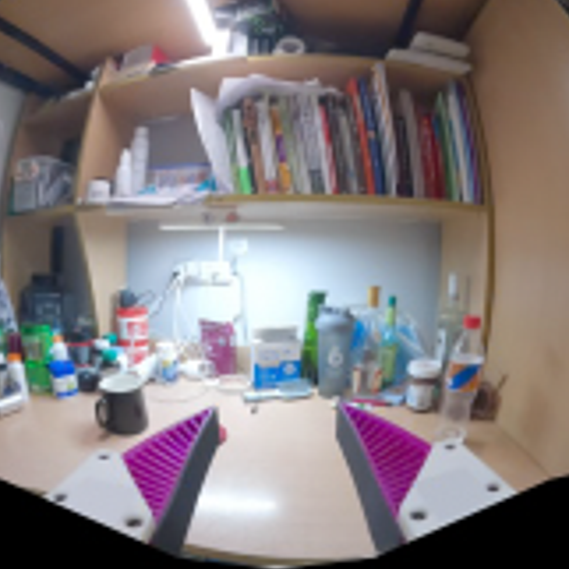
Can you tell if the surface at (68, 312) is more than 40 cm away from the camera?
Yes.
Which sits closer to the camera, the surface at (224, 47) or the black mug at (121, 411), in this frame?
The black mug at (121, 411).
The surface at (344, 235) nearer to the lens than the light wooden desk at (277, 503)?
No.
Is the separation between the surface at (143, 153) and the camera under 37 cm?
No.
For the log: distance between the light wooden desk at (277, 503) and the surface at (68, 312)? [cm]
85.1 cm.
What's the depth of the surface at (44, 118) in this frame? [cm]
64.5 cm.
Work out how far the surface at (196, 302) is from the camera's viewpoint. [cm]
105.0 cm.
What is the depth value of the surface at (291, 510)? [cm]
34.0 cm.
